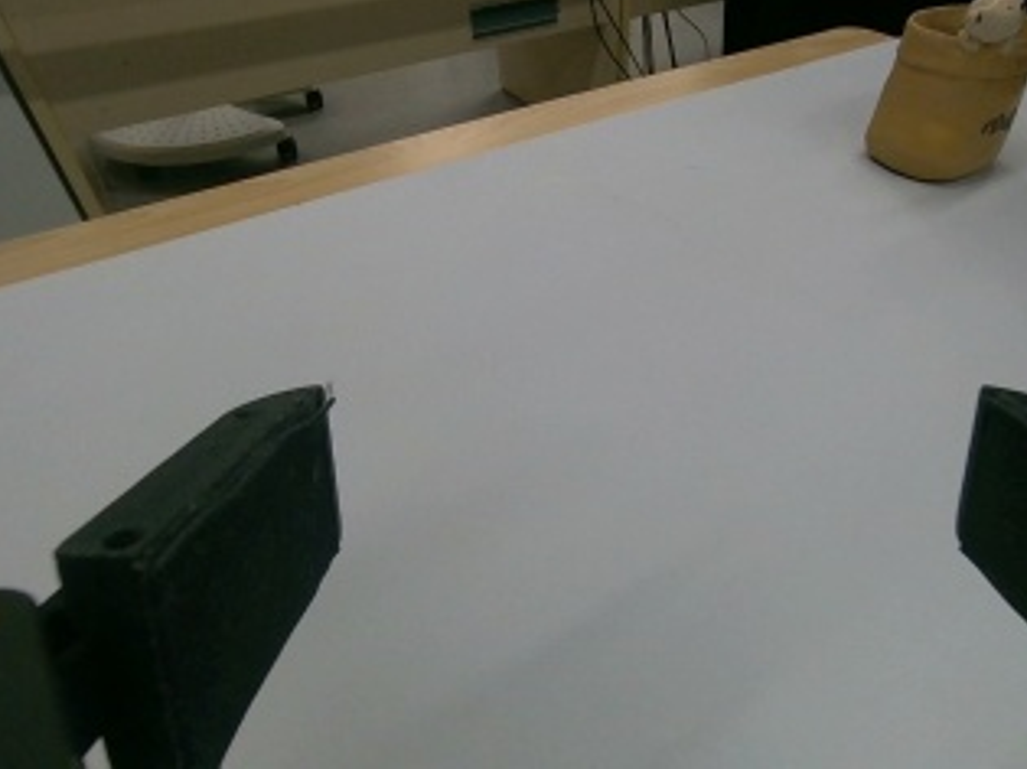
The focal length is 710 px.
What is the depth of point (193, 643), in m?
0.07
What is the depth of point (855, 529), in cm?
23.0
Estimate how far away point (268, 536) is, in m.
0.08
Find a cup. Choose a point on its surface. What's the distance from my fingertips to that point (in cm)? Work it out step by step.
Where the fingertips would meet: pixel (638, 418), depth ≈ 11.2 cm
Cup: pixel (956, 83), depth ≈ 37.5 cm
Forward = object depth - fingertip depth = 37.5 - 11.2 = 26.3 cm
Right of the fingertips ≈ 19.6 cm
Down from the fingertips ≈ -16.4 cm
Total distance = √(forward² + right² + down²) = √(26.3² + 19.6² + (-16.4)²) = 36.7 cm
